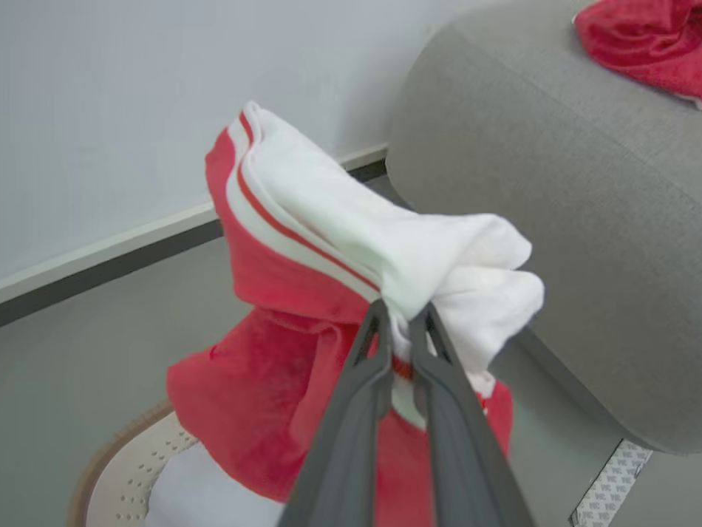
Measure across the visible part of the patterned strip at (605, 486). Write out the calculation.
Physical size ≈ 5.0 cm
Opposite edges: (593, 478), (625, 499)
Size in pixels = √((625 − 593)² + (499 − 478)²) = 38 px
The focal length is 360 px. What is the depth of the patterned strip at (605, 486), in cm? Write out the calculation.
Distance from the camera = focal length × physical size / size in pixels = 360 × 5.0 / 38 = 47.4 cm
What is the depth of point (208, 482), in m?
0.34
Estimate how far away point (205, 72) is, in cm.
40.8
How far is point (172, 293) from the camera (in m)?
0.52
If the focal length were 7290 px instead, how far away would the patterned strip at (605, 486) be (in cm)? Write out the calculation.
Distance from the camera = focal length × physical size / size in pixels = 7290 × 5.0 / 38 = 959.2 cm
